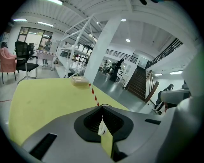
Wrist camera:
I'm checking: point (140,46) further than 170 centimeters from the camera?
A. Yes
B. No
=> A.
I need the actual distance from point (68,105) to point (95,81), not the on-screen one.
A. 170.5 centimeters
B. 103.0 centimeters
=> A.
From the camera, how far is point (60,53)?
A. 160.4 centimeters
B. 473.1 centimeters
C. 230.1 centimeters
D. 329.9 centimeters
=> D.
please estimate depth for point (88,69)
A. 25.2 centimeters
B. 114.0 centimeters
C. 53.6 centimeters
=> B.
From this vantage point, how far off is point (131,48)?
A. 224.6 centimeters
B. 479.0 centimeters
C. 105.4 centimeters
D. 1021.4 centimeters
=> B.
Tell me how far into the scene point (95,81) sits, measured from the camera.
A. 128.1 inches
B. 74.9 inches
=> B.
